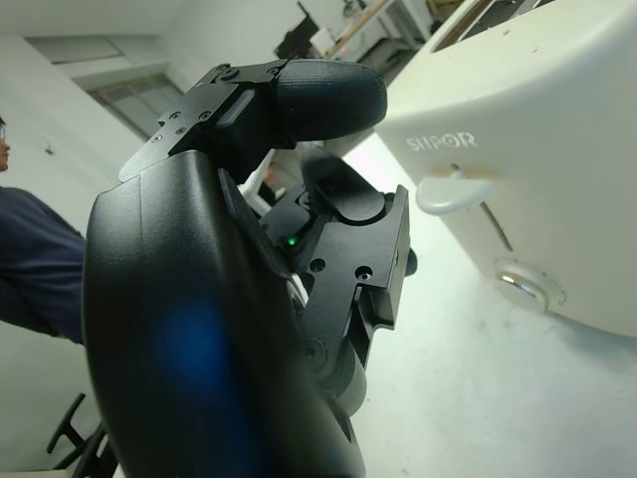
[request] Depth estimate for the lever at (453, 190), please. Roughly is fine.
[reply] roughly 5 inches
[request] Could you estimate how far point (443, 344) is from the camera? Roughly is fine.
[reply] roughly 9 inches
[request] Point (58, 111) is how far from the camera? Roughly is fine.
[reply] roughly 85 inches
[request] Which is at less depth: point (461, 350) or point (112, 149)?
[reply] point (461, 350)
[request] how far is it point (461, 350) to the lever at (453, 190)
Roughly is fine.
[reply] roughly 6 inches
